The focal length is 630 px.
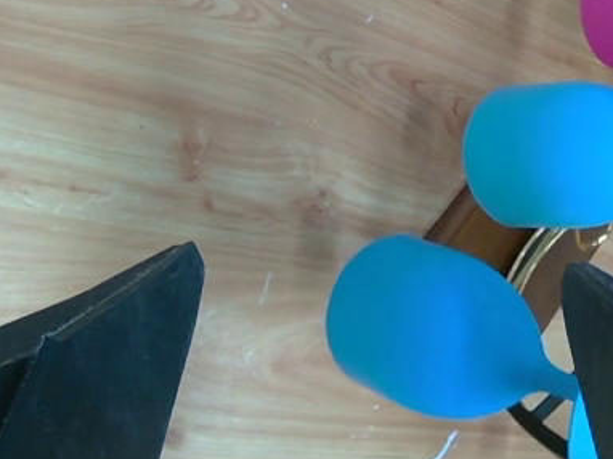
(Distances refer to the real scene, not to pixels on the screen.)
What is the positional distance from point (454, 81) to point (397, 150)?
0.08 m

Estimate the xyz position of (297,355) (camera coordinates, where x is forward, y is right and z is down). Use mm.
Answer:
(429, -5, 84)

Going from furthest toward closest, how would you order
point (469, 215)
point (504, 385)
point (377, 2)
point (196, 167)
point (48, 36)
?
point (469, 215), point (377, 2), point (196, 167), point (48, 36), point (504, 385)

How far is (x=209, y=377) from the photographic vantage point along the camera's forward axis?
1.332ft

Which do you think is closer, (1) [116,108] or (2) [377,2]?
(1) [116,108]

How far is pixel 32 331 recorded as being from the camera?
98 millimetres

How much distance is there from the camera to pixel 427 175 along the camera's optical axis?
0.46m

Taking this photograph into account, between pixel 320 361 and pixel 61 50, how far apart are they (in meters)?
0.25

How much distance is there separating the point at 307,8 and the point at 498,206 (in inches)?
7.52

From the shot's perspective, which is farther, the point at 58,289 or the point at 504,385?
the point at 58,289

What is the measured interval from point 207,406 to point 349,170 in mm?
178

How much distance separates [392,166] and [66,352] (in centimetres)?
37.5

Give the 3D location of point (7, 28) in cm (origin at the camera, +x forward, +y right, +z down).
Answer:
(34.8, -16.0, -10.9)

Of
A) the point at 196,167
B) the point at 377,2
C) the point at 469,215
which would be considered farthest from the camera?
the point at 469,215

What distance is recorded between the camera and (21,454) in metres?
0.08

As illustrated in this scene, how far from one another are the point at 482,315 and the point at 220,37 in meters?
0.24

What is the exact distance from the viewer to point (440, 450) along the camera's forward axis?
0.48 metres

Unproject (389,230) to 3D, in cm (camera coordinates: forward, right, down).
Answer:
(45.2, 6.1, 0.0)

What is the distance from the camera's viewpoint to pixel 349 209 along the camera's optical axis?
43.8cm

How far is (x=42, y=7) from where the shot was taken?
35.4 cm

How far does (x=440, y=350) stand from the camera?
0.27 meters

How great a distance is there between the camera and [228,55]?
0.40 m
